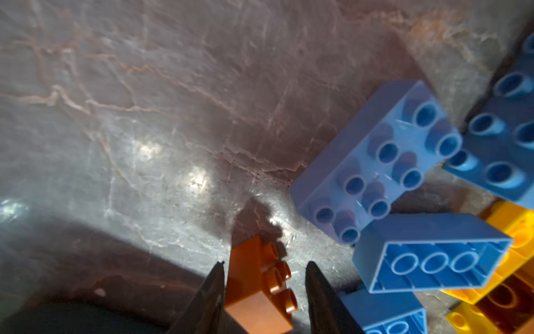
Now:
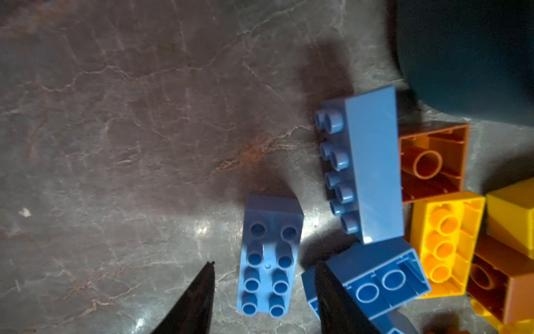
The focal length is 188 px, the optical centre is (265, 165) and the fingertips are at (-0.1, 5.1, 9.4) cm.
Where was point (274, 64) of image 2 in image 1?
out of view
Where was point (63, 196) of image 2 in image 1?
out of view
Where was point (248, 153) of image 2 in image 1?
[428, 25]
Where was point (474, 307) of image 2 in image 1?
[451, 320]
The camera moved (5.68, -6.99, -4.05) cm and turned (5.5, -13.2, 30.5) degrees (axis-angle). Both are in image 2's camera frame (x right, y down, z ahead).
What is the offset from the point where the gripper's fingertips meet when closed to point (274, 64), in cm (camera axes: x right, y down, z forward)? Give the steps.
Match in image 1: out of view, so can't triangulate
Depth by eye ~ 9.7 cm
Right of the camera ~ 0.5 cm
Down from the camera ~ -4.9 cm
Offset = (right, down, depth) - fingertips = (0.5, -4.9, 9.7) - (-0.1, 5.1, 9.4) = (0.6, -10.0, 0.3) cm
Between the fingers? no
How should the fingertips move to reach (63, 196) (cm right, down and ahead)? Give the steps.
Match in image 1: out of view, so can't triangulate
Depth by eye ~ 11.3 cm
Right of the camera ~ -12.2 cm
Down from the camera ~ 1.7 cm
Offset = (right, down, depth) - fingertips = (-12.2, 1.7, 11.3) - (-0.1, 5.1, 9.4) = (-12.1, -3.4, 1.9) cm
Between the fingers? no
